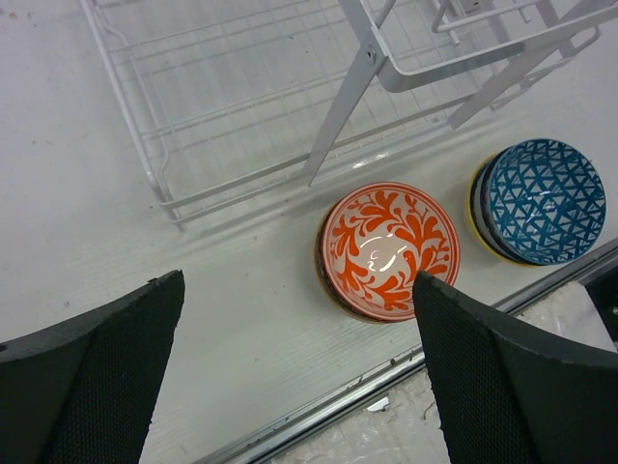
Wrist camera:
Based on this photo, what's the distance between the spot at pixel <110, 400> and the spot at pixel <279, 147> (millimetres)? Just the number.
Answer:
325
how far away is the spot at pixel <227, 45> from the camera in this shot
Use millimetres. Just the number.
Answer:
402
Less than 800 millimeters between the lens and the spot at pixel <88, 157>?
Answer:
yes
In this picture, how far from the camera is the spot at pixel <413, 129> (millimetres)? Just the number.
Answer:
429
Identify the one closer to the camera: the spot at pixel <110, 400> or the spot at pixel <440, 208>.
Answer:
spot at pixel <110, 400>
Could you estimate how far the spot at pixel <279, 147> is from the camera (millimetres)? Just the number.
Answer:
393
